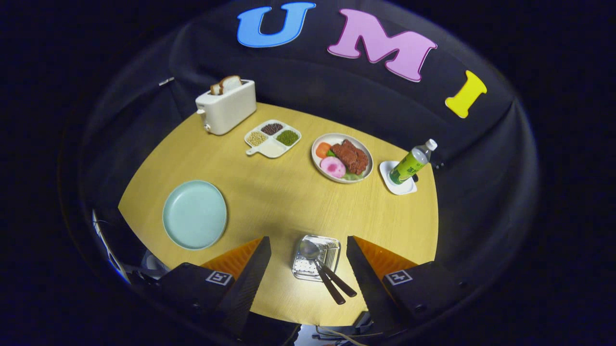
1. does the toaster at (226, 106) sit further than 1000 mm away from the lens
Reply YES or NO.
NO
2. distance the toaster at (226, 106) and the round wooden table at (288, 202)
(in millimeters) Tell me briefly.
That's roughly 391 mm.
3. The round wooden table at (288, 202) is it farther from camera than the spot at (406, 117)? Reply YES or NO.
NO
